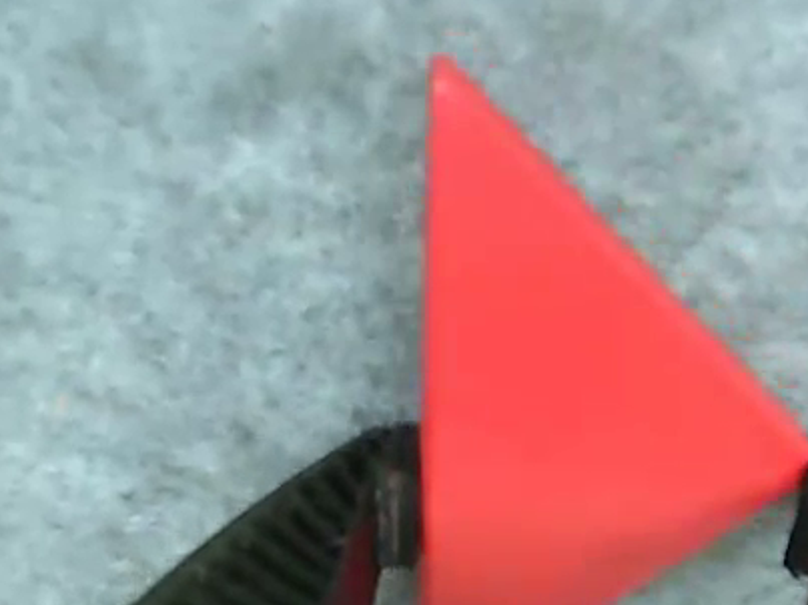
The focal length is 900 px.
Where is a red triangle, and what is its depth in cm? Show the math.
Location: (598, 435)
Edge pixels: (425, 390), (771, 397)
Span in pixels = sqrt((771 - 425)^2 + (397 - 390)^2) = 346 px
Physical span ≈ 4.1 cm
Distance = focal length * physical span / span in pixels = 900 * 4.1 / 346 = 10.7 cm
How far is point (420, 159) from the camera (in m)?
0.095
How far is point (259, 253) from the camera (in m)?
0.101
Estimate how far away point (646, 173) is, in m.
0.095
